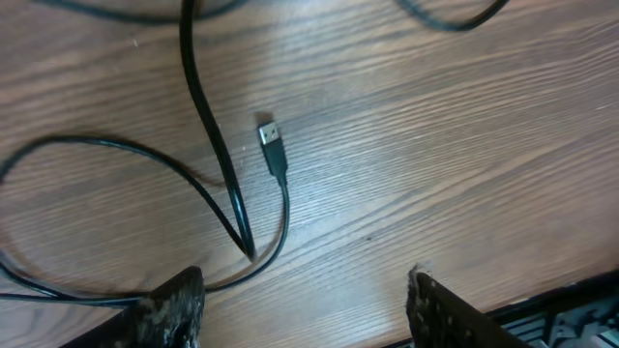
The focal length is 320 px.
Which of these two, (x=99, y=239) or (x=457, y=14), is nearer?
(x=457, y=14)

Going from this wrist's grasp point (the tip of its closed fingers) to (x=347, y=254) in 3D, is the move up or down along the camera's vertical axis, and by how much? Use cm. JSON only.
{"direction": "down", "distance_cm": 3.9}

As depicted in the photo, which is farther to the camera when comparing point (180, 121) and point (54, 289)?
point (54, 289)

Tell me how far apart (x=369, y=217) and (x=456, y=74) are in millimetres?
129

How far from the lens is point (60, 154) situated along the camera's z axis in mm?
199

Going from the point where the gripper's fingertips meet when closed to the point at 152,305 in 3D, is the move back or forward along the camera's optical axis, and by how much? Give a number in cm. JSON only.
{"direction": "back", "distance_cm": 2.8}

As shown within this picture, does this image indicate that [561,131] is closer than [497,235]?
Yes

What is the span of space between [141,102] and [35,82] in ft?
0.183

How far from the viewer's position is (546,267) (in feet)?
1.134

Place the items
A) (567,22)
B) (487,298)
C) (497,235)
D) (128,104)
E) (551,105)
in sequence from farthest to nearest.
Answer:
(487,298) → (497,235) → (551,105) → (567,22) → (128,104)

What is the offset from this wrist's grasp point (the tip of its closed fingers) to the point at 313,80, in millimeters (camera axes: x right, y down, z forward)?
(3, -95, 110)

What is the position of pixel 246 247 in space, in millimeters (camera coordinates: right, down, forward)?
(-53, 60, 259)

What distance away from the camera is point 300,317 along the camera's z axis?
0.313 m

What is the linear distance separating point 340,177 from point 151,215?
144 millimetres

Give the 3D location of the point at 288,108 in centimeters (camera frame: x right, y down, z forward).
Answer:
(-1.5, -4.4, 21.1)

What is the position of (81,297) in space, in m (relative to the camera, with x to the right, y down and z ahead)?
(-0.187, 0.100, 0.254)

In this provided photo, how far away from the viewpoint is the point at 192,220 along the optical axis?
239 mm

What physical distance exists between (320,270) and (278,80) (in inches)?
6.82

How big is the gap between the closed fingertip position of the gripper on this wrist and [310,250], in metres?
0.181

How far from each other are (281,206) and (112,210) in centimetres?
12.2

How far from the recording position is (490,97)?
0.233 meters

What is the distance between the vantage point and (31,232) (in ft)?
0.724

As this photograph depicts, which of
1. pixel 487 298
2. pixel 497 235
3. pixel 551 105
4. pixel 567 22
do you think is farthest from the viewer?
pixel 487 298

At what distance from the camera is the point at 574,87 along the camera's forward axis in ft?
0.792

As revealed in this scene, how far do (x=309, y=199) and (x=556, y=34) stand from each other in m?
0.212

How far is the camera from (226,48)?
0.187m

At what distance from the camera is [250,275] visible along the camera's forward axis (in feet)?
0.902
